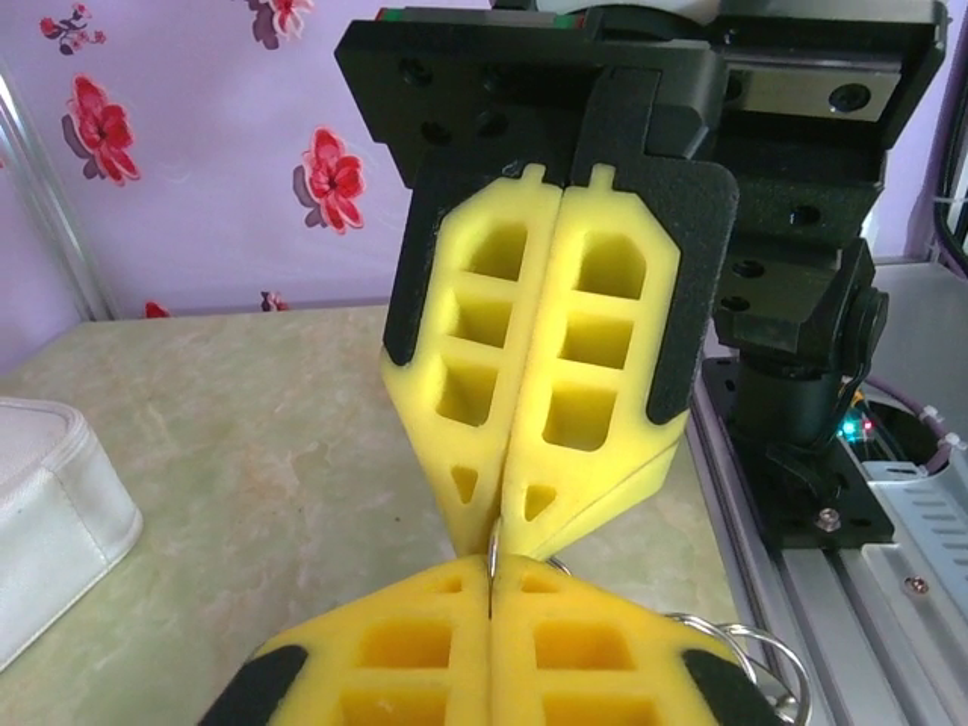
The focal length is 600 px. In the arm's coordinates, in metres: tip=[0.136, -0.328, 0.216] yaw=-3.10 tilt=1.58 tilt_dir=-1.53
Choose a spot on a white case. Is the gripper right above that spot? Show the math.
White case: at (46, 499)
Spot straight below the gripper: (490, 548)
Error right in the image ≈ -0.270 m
Error up in the image ≈ 0.180 m
Image right, in the arm's axes = (cos(yaw), sin(yaw)) = (cos(-3.10), sin(-3.10)) = (-0.999, -0.042)
Image up, in the arm's axes = (-sin(yaw), cos(yaw)) = (0.042, -0.999)
Move = error right * image right + error up * image up = -0.270 * (-0.999, -0.042) + 0.180 * (0.042, -0.999) = (0.277, -0.168) m
New position = tip + move = (0.136, -0.328) + (0.277, -0.168) = (0.413, -0.496) m
Distance to move = sqrt(0.277^2 + (-0.168)^2) = 0.324 m
Lined up (within 0.02 m)? 0.324 >= 0.02, so no
